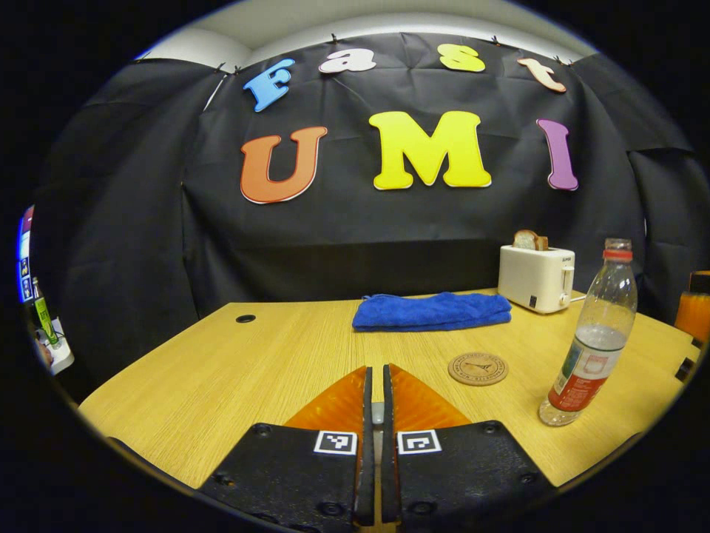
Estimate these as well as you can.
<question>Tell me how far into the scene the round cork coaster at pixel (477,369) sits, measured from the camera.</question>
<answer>11 in</answer>
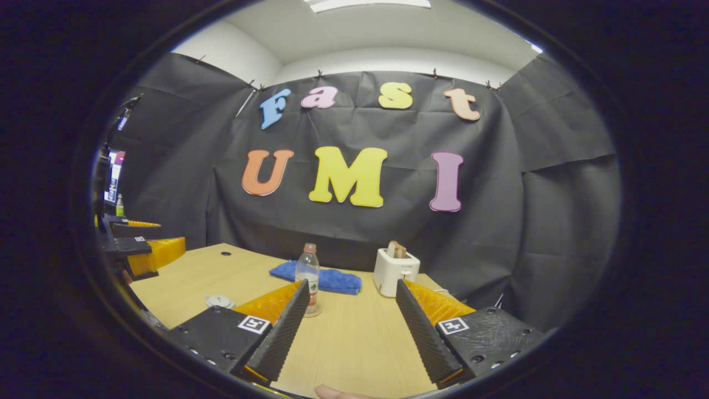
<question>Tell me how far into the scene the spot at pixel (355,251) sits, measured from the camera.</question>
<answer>31 in</answer>
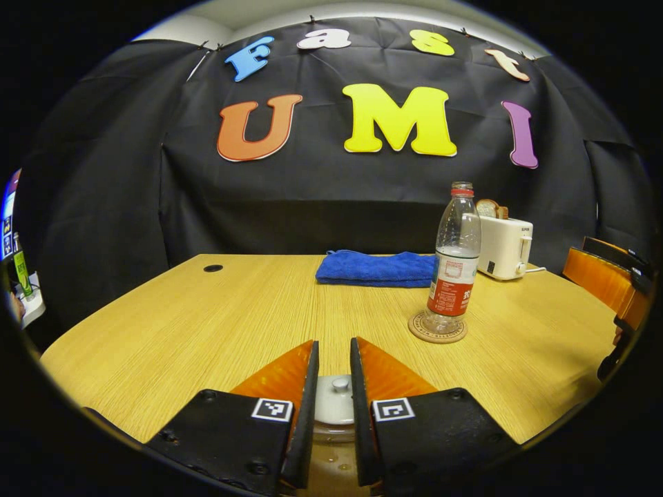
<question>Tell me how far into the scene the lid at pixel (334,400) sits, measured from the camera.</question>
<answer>3 in</answer>
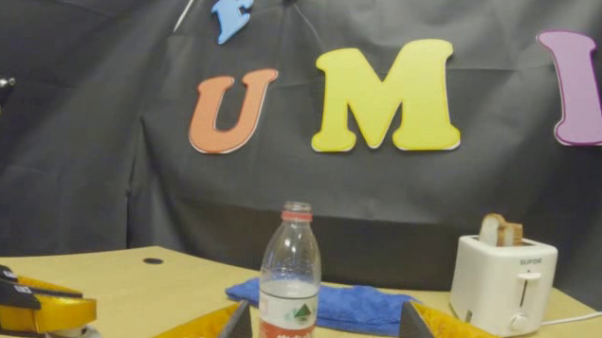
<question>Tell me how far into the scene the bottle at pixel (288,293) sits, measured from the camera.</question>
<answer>11 in</answer>
